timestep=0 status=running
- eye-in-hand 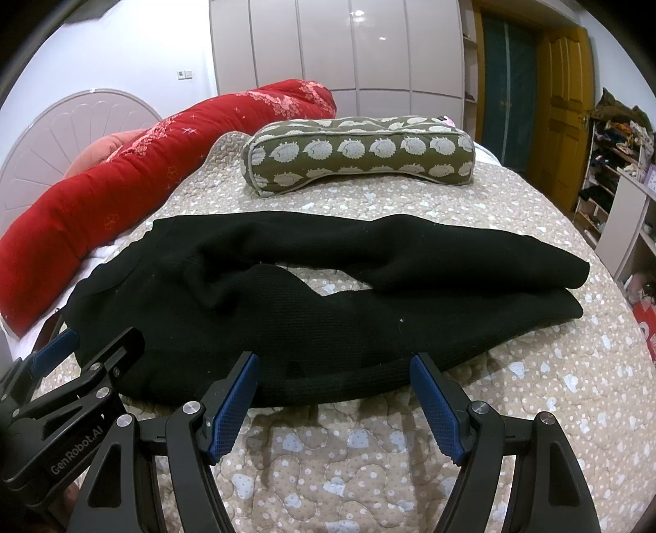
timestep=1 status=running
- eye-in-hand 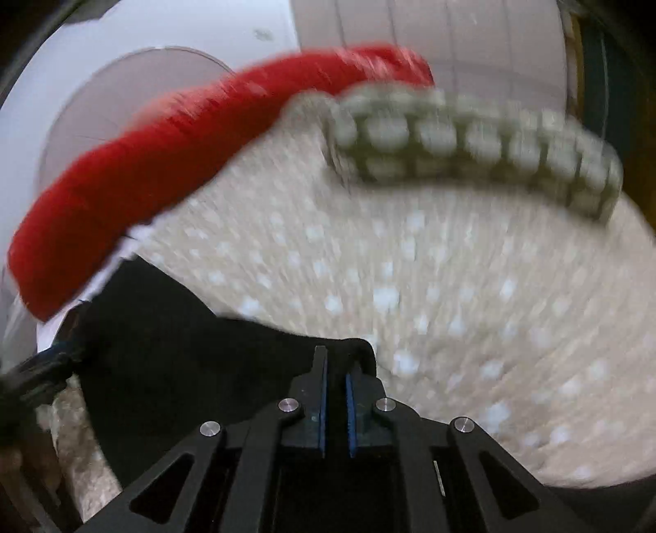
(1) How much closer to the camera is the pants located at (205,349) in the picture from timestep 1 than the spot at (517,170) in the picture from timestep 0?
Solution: 213.1 centimeters.
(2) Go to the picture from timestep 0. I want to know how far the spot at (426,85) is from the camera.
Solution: Roughly 135.5 centimeters.
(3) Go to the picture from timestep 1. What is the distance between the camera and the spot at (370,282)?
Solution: Roughly 17.1 centimeters.
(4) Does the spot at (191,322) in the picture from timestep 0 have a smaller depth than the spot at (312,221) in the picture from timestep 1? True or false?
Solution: True.
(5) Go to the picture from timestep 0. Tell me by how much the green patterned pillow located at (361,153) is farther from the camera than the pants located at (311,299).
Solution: Roughly 18.1 centimeters.
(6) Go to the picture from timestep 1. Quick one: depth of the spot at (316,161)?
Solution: Roughly 35.5 centimeters.
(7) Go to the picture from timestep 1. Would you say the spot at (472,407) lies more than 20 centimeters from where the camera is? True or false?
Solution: False.
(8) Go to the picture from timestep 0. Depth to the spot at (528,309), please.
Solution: Roughly 15.1 centimeters.
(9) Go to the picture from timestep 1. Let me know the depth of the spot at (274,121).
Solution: Roughly 38.9 centimeters.
